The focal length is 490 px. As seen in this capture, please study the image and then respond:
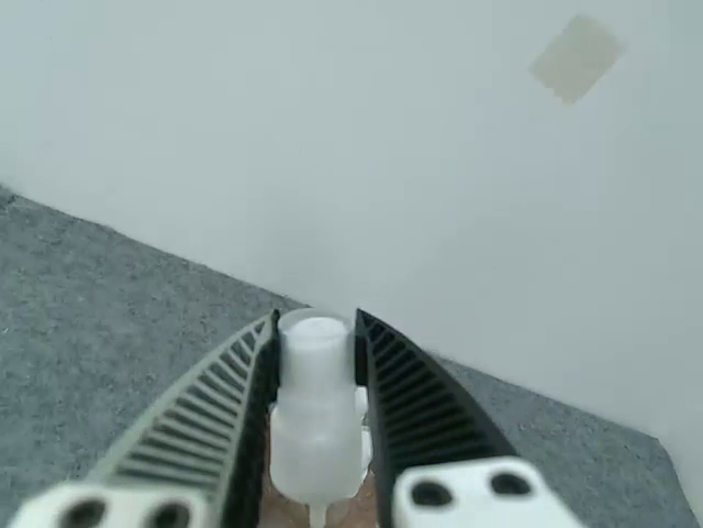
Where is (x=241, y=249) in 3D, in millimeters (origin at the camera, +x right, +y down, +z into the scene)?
(-129, -23, 578)

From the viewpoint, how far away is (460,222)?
53.7 cm

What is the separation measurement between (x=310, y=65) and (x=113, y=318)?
29.1 cm

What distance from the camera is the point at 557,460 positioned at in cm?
58.4

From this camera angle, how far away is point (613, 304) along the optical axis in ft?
1.921

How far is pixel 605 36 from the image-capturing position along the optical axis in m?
0.421

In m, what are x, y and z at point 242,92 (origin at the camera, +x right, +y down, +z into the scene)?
(-0.104, -0.167, 0.471)

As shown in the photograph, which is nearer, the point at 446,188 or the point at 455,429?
the point at 455,429

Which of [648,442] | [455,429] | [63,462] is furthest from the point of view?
[648,442]

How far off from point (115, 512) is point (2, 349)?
0.389 metres

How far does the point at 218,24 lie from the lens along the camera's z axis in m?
0.438

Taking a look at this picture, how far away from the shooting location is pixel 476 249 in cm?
55.6

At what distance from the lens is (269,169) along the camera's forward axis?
1.687ft

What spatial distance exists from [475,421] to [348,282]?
50.6cm

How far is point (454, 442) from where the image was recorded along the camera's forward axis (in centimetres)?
8.8

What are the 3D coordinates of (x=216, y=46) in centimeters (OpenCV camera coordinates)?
(-12.1, -20.0, 44.8)

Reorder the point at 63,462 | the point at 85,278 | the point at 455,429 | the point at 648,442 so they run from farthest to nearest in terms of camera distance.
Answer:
the point at 648,442 > the point at 85,278 > the point at 63,462 > the point at 455,429

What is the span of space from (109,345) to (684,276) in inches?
23.47

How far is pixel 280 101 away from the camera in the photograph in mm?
475

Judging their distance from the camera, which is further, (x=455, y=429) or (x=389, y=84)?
(x=389, y=84)

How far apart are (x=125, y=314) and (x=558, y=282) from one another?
0.465m

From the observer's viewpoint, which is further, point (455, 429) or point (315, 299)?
point (315, 299)

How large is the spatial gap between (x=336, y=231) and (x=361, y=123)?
126 mm
